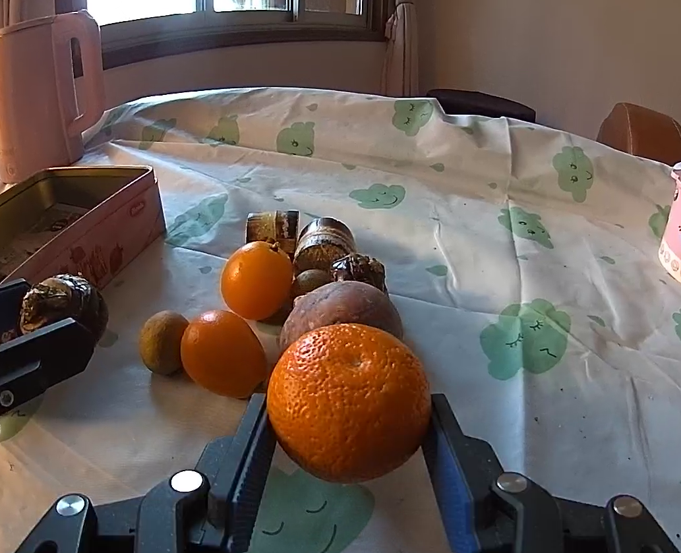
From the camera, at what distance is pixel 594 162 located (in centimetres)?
33.7

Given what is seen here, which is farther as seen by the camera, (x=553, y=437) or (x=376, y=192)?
(x=376, y=192)

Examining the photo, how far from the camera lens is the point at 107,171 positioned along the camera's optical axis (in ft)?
0.90

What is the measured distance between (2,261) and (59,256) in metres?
0.13

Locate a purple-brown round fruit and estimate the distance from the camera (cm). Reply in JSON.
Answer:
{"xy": [341, 306], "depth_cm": 15.0}

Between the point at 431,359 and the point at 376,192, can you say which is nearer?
the point at 431,359

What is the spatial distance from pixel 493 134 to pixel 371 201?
16.0cm

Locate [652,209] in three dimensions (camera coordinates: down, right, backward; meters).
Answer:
(-0.073, 0.316, -0.317)

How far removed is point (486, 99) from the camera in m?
1.91

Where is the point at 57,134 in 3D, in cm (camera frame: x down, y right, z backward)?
(-18.9, -36.6, -40.7)

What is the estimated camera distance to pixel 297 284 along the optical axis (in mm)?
196

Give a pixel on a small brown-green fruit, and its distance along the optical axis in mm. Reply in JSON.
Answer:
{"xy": [163, 343], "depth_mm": 161}

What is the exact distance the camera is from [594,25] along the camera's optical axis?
5.202 ft

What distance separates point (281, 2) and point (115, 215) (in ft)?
6.05

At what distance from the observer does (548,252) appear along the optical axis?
269 millimetres

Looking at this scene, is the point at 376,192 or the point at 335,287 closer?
the point at 335,287

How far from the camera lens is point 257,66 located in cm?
148.8

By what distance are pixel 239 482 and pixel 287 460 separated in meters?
0.07

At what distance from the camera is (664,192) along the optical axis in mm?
318
